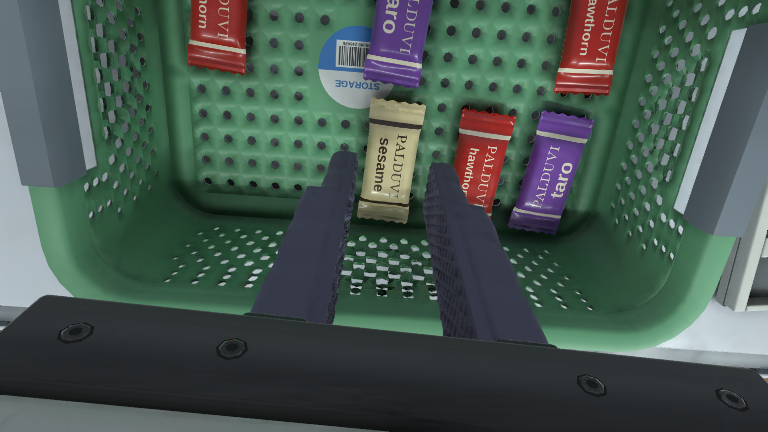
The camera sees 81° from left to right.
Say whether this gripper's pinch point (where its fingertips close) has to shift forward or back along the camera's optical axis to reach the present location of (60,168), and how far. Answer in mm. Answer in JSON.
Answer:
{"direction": "back", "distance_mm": 25}

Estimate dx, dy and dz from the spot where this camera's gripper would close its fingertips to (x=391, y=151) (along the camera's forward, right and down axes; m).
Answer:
(0.022, 0.000, -0.017)

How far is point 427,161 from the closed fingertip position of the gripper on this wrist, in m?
0.04

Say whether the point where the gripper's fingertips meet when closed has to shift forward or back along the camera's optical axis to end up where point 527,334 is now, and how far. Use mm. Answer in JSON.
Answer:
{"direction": "back", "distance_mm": 108}

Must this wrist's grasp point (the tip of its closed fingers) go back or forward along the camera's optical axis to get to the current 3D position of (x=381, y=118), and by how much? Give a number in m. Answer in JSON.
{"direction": "forward", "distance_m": 0.021}

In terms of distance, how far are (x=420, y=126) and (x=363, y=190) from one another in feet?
0.15

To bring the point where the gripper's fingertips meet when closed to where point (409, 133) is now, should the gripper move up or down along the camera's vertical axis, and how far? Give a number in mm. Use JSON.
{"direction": "up", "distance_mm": 26}

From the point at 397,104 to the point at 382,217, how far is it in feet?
0.20

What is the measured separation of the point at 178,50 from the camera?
22.4 centimetres

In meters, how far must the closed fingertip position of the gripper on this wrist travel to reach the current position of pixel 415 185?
0.04

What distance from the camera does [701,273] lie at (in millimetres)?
199

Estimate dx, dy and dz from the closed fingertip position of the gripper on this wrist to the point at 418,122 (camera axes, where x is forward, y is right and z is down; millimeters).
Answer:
(22, 14, -32)

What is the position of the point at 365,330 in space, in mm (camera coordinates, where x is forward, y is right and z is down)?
(79, -3, 20)

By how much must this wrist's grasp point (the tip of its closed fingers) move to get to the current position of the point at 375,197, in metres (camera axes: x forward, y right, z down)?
(0.032, -0.008, 0.006)

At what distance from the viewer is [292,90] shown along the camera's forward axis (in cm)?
23.1

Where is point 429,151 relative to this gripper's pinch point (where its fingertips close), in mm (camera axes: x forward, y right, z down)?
(35, 21, -19)

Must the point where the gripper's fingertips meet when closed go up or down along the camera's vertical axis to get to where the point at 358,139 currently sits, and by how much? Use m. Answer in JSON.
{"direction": "up", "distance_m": 0.025}

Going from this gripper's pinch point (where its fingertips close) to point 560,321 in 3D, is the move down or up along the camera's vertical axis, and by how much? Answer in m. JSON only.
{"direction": "down", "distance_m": 0.066}

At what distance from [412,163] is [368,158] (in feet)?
0.08

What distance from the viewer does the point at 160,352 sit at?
0.07 meters
